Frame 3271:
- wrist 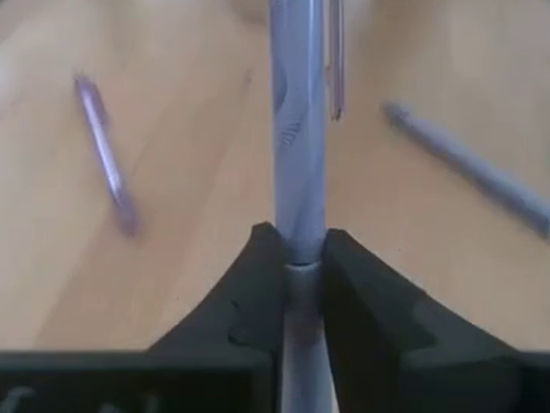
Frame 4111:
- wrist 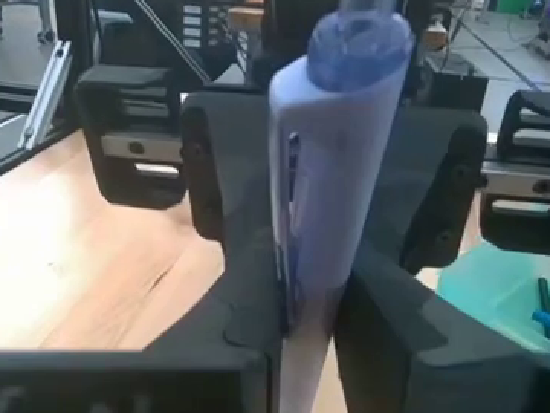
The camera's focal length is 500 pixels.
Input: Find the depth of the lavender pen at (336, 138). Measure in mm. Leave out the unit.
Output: 63
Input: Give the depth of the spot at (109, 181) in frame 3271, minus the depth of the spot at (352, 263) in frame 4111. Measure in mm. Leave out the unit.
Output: 176
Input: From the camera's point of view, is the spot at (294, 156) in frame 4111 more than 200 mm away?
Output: Nope
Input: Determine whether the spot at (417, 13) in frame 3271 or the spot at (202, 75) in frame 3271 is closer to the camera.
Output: spot at (202, 75) in frame 3271
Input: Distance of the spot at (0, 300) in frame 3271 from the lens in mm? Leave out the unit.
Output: 210
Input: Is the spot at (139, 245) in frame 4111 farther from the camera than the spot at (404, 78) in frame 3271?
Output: Yep
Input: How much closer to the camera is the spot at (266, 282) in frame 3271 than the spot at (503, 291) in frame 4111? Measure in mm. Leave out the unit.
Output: 300
